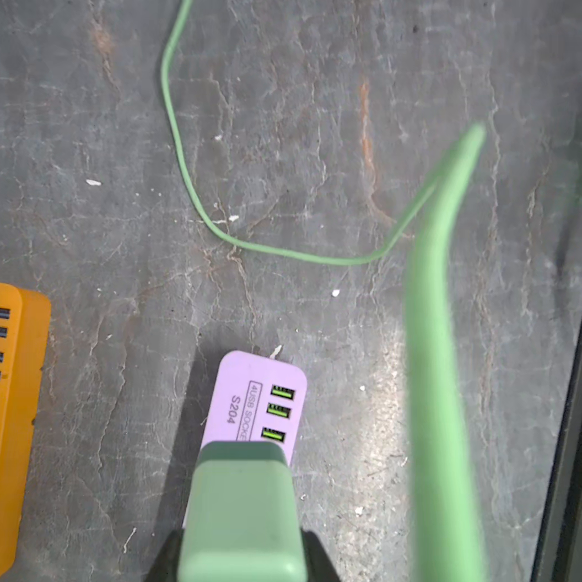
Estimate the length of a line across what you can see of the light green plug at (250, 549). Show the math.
Physical size ≈ 2.5 cm
Opposite edges: (179, 549), (303, 549)
Apparent size = 303 - 179 = 124 px
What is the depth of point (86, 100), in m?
0.231
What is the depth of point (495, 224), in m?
0.235
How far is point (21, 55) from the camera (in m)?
0.231
